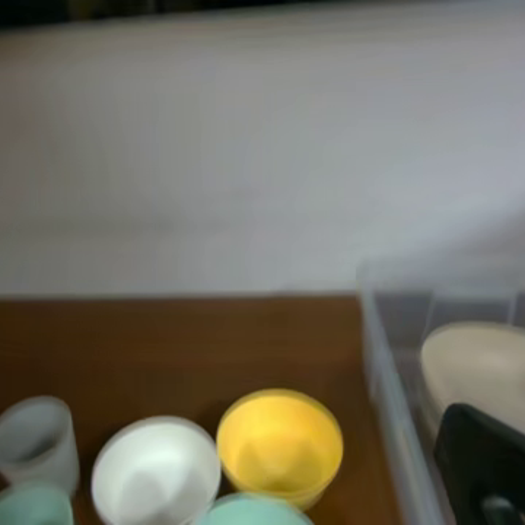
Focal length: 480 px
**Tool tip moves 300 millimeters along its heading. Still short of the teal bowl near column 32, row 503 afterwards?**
No.

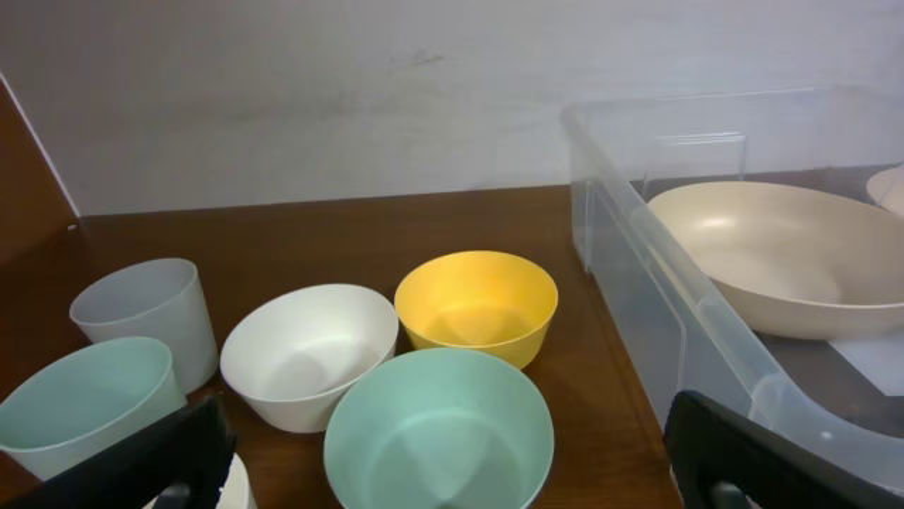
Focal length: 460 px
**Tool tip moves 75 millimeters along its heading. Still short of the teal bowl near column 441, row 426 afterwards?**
Yes.

